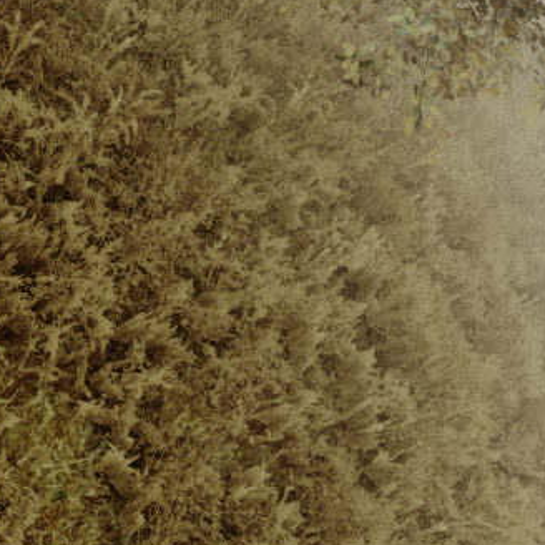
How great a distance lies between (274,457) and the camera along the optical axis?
3.52 m

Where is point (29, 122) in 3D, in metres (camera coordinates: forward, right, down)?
(2.91, -1.34, -0.85)

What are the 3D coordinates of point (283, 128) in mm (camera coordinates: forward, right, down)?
(4457, 100, -1264)

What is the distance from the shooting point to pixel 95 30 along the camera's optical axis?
3.76 metres

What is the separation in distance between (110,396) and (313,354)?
1446 mm

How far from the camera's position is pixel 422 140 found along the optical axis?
508cm

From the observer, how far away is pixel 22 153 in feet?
9.92

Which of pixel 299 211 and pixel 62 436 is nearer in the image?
pixel 62 436

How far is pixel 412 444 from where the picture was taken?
4136mm

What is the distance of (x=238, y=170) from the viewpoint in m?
3.34

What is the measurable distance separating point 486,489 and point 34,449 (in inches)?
127

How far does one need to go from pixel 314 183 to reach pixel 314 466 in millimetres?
2235

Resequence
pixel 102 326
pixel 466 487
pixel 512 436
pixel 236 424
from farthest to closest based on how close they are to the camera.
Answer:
pixel 512 436
pixel 466 487
pixel 236 424
pixel 102 326

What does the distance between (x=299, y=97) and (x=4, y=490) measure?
10.4 feet

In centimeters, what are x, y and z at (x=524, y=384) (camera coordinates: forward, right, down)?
(505, 236, 100)

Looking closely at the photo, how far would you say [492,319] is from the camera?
5.94 meters

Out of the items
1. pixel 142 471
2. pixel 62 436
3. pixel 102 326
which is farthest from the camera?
pixel 142 471

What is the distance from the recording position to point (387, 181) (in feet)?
15.4

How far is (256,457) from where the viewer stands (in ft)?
11.8

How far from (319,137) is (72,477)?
2855 mm

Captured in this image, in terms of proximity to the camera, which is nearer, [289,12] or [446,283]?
[289,12]

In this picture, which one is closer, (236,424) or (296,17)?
(236,424)

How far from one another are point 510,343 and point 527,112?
247cm
